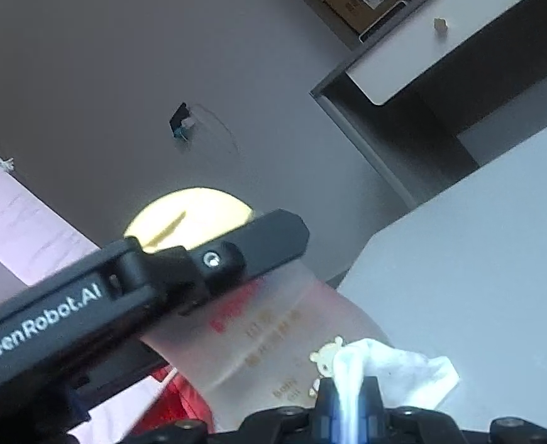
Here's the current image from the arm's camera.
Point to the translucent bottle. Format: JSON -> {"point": [261, 335]}
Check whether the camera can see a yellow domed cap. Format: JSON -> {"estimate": true}
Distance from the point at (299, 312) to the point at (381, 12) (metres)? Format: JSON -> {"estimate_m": 1.50}
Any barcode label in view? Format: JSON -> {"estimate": false}
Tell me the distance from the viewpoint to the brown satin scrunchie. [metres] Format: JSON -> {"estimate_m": null}
